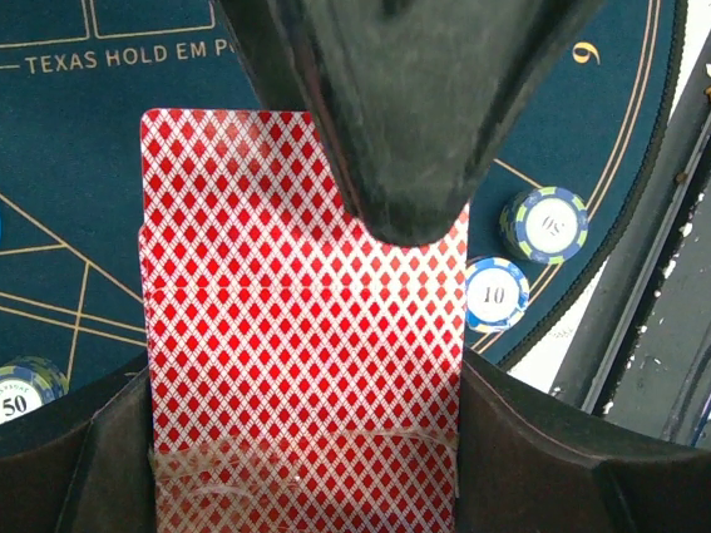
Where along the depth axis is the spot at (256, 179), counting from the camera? 4.0 inches
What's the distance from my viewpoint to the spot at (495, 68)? 2.7 inches
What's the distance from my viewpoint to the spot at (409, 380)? 4.4 inches
